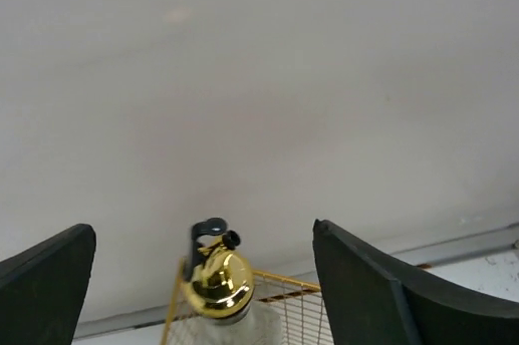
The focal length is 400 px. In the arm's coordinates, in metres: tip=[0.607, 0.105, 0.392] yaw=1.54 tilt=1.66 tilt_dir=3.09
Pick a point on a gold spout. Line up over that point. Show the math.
Gold spout: at (220, 283)
Going straight down, the gripper lands at: (225, 293)
Offset right in the picture ≈ -0.002 m
Offset up in the picture ≈ 0.004 m
Picture right, in the arm's axes = (cos(yaw), sin(yaw)) = (cos(1.54), sin(1.54)) = (0.031, 1.000)
Picture up, in the arm's axes = (-sin(yaw), cos(yaw)) = (-1.000, 0.031)
Move = offset right * picture right + offset up * picture up = -0.002 * (0.031, 1.000) + 0.004 * (-1.000, 0.031) = (-0.004, -0.002) m
Goal = tip + move = (0.607, 0.105) + (-0.004, -0.002) = (0.603, 0.103) m
Distance to move = sqrt((-0.004)^2 + (-0.002)^2) = 0.004 m
Already lined up (within 0.02 m)? 0.004 < 0.02, so yes
